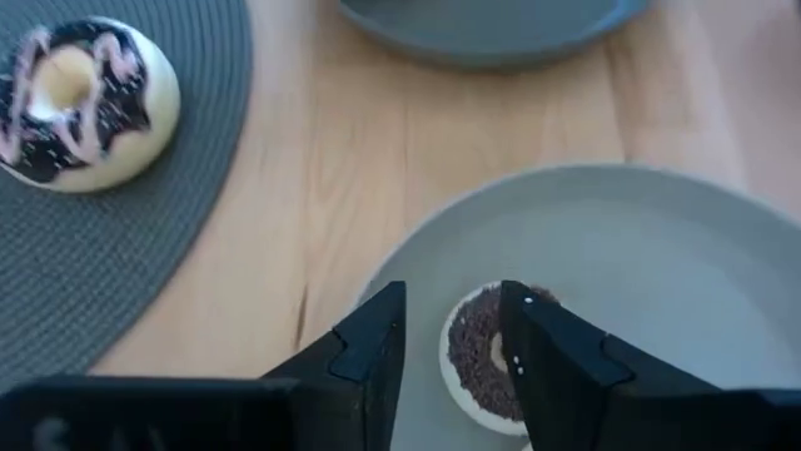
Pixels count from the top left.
Operator: fingers to the chocolate-sprinkled donut at (486, 373) how far
Use a full sentence.
Robot: The chocolate-sprinkled donut at (486, 373) is located 39 mm from the end effector's fingertips.
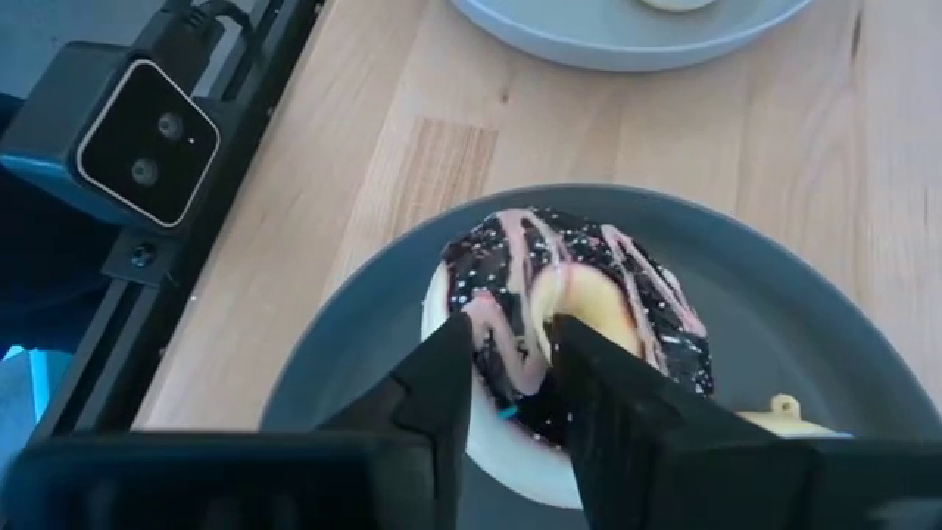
Operator: fingers to the dark plate at (339, 354) how far
Use a full sentence.
Robot: The dark plate at (339, 354) is located 67 mm from the end effector's fingertips.
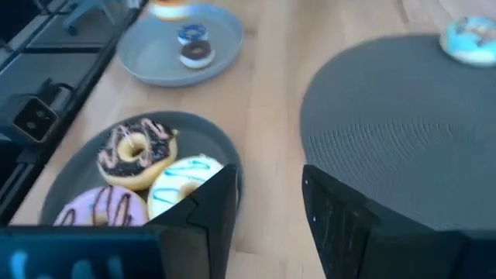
Operator: fingers to the purple mini donut at (191, 33) how far
Use a full sentence.
Robot: The purple mini donut at (191, 33) is located 343 mm from the end effector's fingertips.
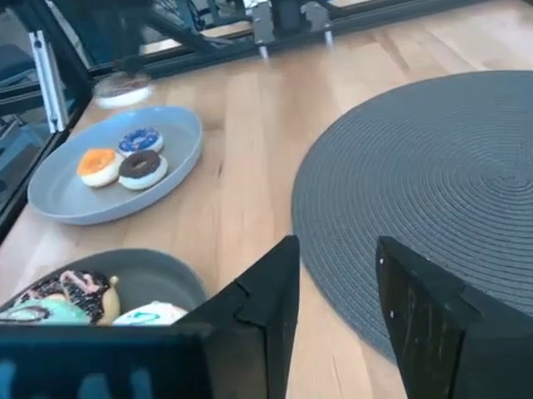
Operator: fingers to the light grey plate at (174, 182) how far
Use a full sentence.
Robot: The light grey plate is located 291 mm from the end effector's fingertips.
